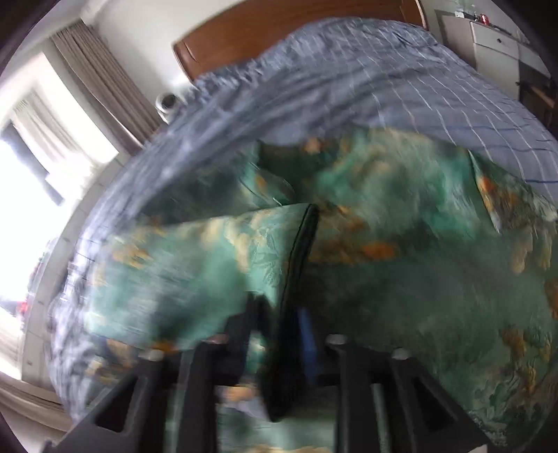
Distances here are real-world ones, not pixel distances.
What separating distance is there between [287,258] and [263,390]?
0.222 feet

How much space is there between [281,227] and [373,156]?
135 millimetres

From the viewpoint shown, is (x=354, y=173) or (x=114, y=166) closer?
(x=354, y=173)

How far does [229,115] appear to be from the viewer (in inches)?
21.45

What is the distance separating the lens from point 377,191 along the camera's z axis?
165 mm

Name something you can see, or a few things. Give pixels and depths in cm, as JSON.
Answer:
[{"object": "dark-edged sleeve cuff", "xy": [299, 251], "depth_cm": 11.1}]

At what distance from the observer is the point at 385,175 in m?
0.167

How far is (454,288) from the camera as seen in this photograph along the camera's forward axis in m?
0.098

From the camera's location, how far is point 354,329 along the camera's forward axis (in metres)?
0.118

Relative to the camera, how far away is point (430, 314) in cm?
10.0

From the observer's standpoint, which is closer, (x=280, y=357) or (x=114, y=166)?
(x=280, y=357)

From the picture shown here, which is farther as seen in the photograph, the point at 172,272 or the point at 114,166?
the point at 114,166

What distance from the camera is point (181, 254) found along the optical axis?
17.3 centimetres

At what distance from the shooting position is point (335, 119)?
0.301 meters

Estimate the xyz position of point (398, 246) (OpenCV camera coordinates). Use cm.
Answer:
(8.7, 0.5, 13.4)

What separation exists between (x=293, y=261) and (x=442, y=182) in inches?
5.54

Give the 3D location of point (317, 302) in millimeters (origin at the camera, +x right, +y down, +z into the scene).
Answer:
(28, 43, 140)

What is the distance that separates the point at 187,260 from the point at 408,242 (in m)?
0.169
